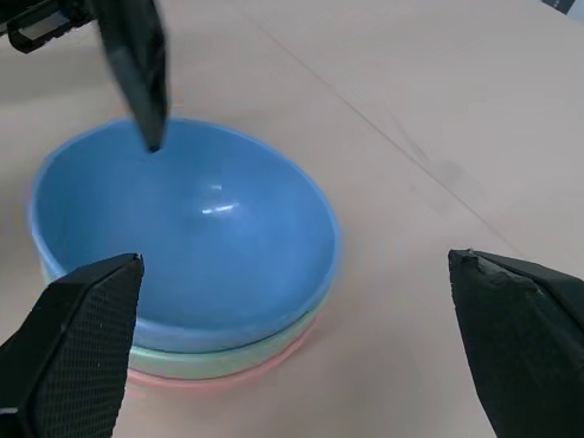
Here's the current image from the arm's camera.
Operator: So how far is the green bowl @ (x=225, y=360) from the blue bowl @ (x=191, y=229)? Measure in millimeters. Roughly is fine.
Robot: Around 93 millimeters.
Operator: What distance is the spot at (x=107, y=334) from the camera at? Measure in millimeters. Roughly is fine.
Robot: Around 77 millimeters.
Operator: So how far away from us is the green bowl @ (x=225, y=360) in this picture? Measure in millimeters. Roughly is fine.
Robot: Around 185 millimeters.
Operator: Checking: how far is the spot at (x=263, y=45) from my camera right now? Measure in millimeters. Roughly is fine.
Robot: Around 438 millimeters.
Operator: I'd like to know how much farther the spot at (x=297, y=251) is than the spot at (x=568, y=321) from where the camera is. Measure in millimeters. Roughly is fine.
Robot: Around 171 millimeters.
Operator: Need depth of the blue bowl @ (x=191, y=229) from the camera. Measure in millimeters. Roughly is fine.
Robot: Around 257 millimeters.
